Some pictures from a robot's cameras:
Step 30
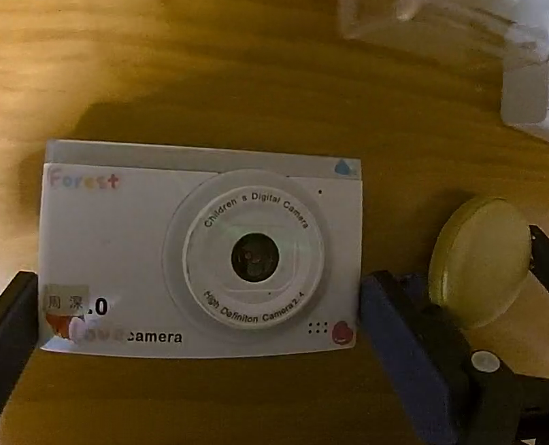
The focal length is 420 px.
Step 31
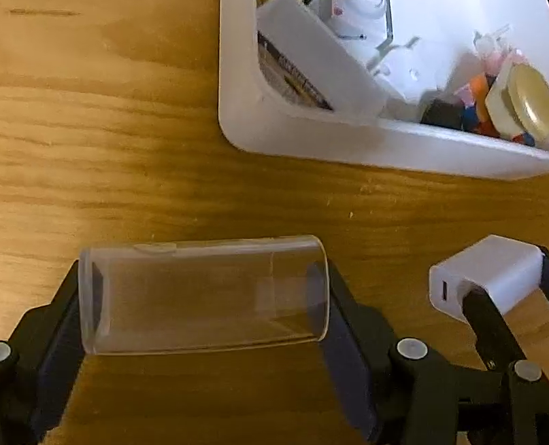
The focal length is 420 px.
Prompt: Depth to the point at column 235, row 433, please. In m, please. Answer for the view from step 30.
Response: 0.147

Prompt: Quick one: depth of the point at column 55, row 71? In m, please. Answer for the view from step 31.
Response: 0.209

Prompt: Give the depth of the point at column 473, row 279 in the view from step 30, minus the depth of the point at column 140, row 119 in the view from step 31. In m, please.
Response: -0.084

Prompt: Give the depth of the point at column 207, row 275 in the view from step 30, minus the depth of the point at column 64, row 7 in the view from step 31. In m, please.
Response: -0.116

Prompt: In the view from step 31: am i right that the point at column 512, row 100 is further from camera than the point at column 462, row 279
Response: Yes

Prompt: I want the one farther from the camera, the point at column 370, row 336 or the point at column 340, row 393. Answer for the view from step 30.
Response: point at column 340, row 393

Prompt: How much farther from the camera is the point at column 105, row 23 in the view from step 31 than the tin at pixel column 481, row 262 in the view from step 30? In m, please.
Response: 0.082

